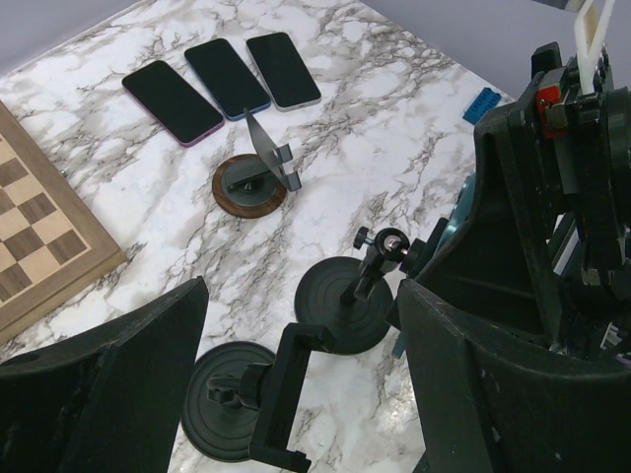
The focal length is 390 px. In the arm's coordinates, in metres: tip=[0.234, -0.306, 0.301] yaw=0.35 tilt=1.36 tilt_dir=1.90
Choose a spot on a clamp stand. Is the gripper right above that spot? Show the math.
Clamp stand: at (250, 182)
Spot straight below the gripper: (291, 334)
Error right in the picture ≈ -0.048 m
Error up in the picture ≈ 0.234 m
Picture right, in the arm's axes = (cos(yaw), sin(yaw)) = (cos(0.35), sin(0.35)) = (0.939, 0.343)
Picture up, in the arm's axes = (-sin(yaw), cos(yaw)) = (-0.343, 0.939)
Move = error right * picture right + error up * picture up = -0.048 * (0.939, 0.343) + 0.234 * (-0.343, 0.939) = (-0.125, 0.203) m
Target = tip + move = (0.234, -0.306) + (-0.125, 0.203) = (0.109, -0.103) m
Length of the move = sqrt((-0.125)^2 + 0.203^2) = 0.238 m
Lined up (within 0.02 m)? 0.238 >= 0.02, so no
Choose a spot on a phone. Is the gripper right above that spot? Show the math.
Phone: at (187, 115)
Spot straight below the gripper: (291, 334)
Error right in the picture ≈ -0.141 m
Error up in the picture ≈ 0.338 m
Picture right, in the arm's axes = (cos(yaw), sin(yaw)) = (cos(0.35), sin(0.35)) = (0.939, 0.343)
Picture up, in the arm's axes = (-sin(yaw), cos(yaw)) = (-0.343, 0.939)
Move = error right * picture right + error up * picture up = -0.141 * (0.939, 0.343) + 0.338 * (-0.343, 0.939) = (-0.248, 0.269) m
Target = tip + move = (0.234, -0.306) + (-0.248, 0.269) = (-0.014, -0.037) m
Length of the move = sqrt((-0.248)^2 + 0.269^2) = 0.366 m
Lined up (within 0.02 m)? 0.366 >= 0.02, so no
